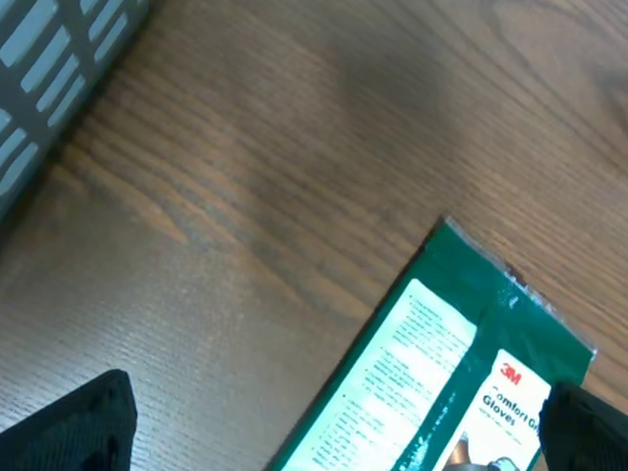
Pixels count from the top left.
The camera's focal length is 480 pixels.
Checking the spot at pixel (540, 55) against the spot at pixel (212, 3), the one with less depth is the spot at pixel (212, 3).
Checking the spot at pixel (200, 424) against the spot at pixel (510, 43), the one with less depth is the spot at pixel (200, 424).
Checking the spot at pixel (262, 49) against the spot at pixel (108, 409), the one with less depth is the spot at pixel (108, 409).
